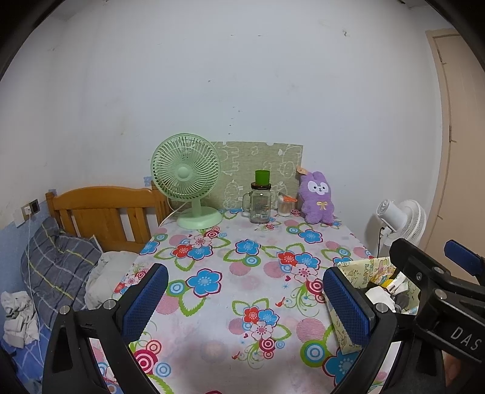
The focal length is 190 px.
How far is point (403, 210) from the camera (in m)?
0.67
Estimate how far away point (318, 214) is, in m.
0.66
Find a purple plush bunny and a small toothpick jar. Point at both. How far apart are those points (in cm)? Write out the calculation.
Purple plush bunny: pixel (317, 198), depth ≈ 67.0 cm
Small toothpick jar: pixel (285, 206), depth ≈ 72.5 cm
Difference in the image plane ≈ 11.8 cm
Depth difference = 72.5 - 67.0 = 5.5 cm
Total distance = √(difference in the image plane² + depth difference²) = √(11.8² + 5.5²) = 13.0 cm
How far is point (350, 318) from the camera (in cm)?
7.0
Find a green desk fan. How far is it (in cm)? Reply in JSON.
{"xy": [189, 182], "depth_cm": 52.7}
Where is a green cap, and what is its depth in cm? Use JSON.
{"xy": [262, 177], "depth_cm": 62.9}
